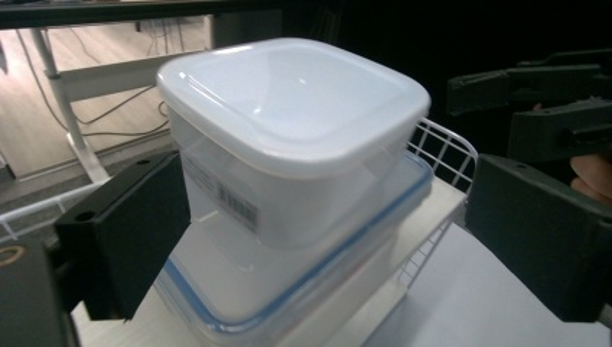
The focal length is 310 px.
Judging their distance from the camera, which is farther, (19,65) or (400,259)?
(19,65)

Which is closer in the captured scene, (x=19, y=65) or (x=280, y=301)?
(x=280, y=301)

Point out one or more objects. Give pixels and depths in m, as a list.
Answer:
- blue-rimmed box [303, 289]: 0.148 m

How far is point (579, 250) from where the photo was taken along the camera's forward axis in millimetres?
55

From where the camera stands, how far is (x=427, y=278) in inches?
18.99

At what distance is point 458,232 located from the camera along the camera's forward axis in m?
0.568

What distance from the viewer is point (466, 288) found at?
478 millimetres

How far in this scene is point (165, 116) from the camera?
73.56 inches

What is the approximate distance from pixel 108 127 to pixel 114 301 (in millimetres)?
1953

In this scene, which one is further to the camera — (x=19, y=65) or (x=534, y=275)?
(x=19, y=65)

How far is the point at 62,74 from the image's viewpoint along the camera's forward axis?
1301 mm

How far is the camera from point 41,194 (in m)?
1.300

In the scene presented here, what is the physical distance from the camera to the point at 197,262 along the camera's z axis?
14.9cm

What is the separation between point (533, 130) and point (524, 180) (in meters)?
0.099

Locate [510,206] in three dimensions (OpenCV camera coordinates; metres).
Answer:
(0.045, 0.007, 0.069)

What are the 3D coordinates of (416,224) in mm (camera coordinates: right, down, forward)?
(100, 46, 283)

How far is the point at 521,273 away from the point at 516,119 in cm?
10.5

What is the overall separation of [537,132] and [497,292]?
43.9 centimetres
